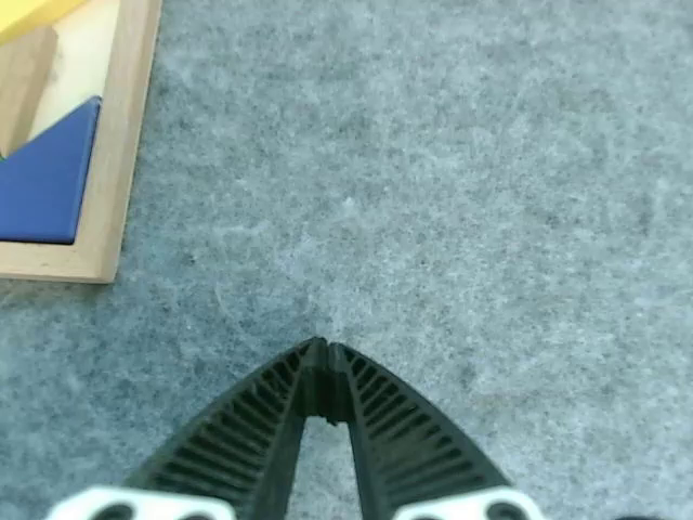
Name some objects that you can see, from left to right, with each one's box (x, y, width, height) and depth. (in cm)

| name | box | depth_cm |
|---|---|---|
| blue triangle block | [0, 96, 101, 148] | 14.4 |
| natural wooden block | [0, 27, 57, 130] | 15.9 |
| wooden puzzle tray | [0, 0, 162, 283] | 16.3 |
| natural wooden block | [0, 0, 162, 283] | 14.0 |

